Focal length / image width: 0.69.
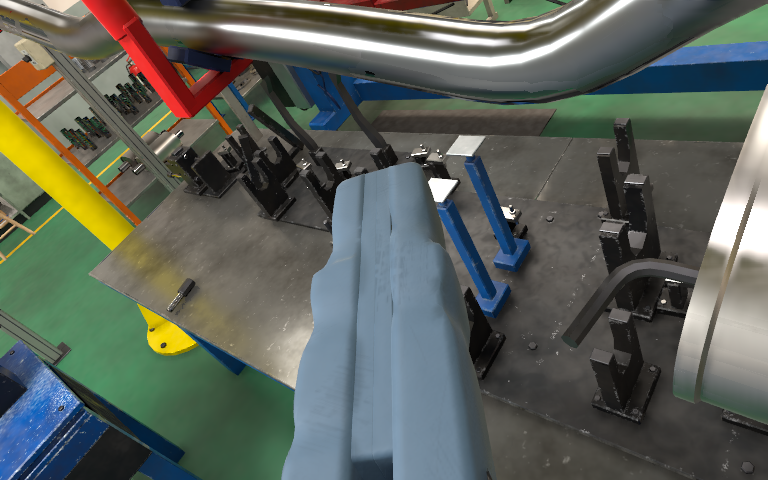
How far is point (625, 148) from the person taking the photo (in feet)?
3.290

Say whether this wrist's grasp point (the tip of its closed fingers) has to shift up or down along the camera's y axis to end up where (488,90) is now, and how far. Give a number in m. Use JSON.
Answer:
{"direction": "up", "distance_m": 0.082}

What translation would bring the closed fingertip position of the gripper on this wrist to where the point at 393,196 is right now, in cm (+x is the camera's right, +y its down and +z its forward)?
(0.1, -0.1, -1.9)

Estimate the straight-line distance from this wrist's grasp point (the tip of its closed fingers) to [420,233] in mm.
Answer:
33

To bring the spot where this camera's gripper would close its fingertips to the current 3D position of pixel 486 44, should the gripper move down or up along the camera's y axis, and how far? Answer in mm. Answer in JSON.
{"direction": "up", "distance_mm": 106}

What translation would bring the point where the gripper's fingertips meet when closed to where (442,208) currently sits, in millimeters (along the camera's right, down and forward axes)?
(95, -43, 742)

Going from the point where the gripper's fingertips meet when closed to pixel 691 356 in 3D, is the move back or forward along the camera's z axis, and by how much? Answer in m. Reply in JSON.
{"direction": "forward", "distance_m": 0.094}

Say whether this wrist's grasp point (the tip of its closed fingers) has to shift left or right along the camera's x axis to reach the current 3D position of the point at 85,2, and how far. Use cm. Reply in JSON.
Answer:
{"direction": "left", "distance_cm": 23.5}

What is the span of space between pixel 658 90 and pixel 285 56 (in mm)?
2181

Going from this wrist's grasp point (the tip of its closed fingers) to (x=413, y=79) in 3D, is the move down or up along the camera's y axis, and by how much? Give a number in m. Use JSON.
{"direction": "up", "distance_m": 0.097}

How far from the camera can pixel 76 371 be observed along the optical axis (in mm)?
2958

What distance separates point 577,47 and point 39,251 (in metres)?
5.118

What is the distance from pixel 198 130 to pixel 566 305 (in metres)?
3.784

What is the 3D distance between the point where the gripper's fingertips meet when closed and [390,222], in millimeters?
26

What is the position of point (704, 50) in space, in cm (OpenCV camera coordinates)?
(122.4, -72.4, 204.3)

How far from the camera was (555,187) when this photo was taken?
121.4 cm

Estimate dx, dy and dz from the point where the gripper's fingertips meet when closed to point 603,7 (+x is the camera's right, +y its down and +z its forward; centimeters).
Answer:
(10.3, -10.1, 11.6)

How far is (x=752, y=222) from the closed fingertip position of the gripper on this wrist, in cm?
18.0

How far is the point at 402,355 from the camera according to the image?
0.081 meters

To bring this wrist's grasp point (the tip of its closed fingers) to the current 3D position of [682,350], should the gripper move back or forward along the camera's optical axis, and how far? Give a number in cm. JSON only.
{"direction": "forward", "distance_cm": 9.6}
